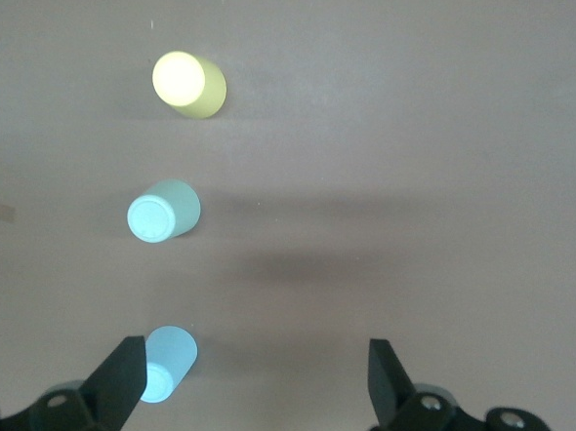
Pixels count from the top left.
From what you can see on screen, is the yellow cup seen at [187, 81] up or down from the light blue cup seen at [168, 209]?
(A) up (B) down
A
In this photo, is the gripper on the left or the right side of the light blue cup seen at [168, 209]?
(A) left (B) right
B
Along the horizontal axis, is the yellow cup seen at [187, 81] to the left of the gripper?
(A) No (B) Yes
B
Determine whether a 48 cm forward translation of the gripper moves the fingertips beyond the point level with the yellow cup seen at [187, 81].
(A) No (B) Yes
B
